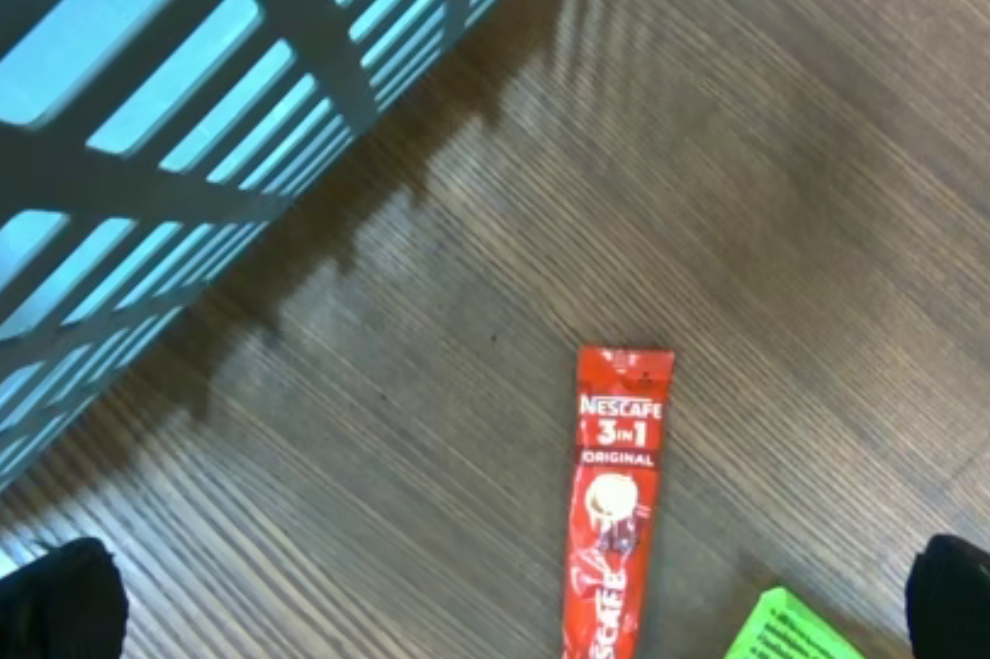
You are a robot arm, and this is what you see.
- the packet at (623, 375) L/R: Right.
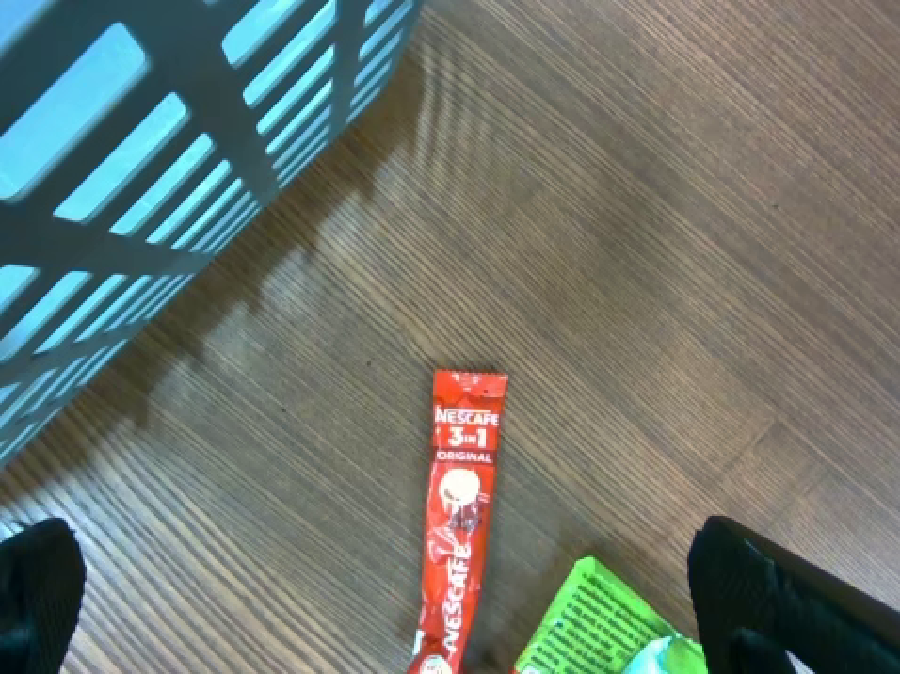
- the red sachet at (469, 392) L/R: Right.
